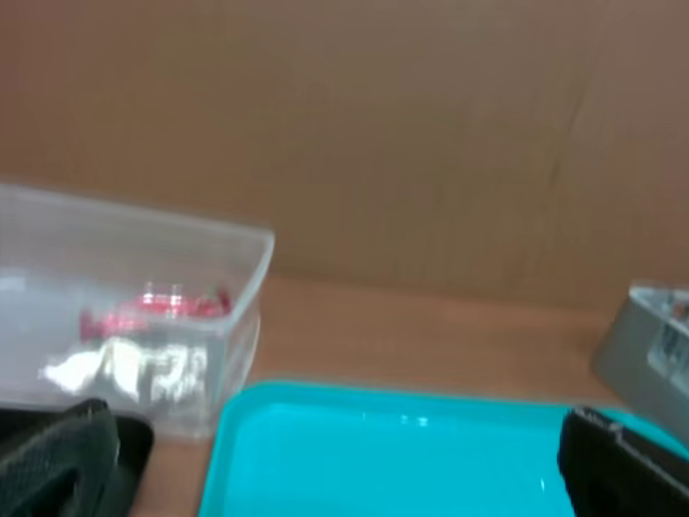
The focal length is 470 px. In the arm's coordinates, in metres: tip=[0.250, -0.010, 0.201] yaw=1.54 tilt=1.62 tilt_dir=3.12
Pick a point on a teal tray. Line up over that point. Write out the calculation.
Teal tray: pixel (330, 451)
Going straight down, the gripper lands: below the image
Offset right in the image ≈ 0.031 m
Offset up in the image ≈ 0.200 m
Image right, in the arm's axes = (cos(yaw), sin(yaw)) = (cos(1.54), sin(1.54)) = (0.031, 1.000)
Image up, in the arm's axes = (-sin(yaw), cos(yaw)) = (-1.000, 0.031)
Move = offset right * image right + offset up * image up = 0.031 * (0.031, 1.000) + 0.200 * (-1.000, 0.031) = (-0.199, 0.037) m
New position = tip + move = (0.250, -0.010) + (-0.199, 0.037) = (0.051, 0.027) m
Length of the move = sqrt((-0.199)^2 + 0.037^2) = 0.202 m
Lined up already (within 0.02 m)? 0.202 >= 0.02, so no
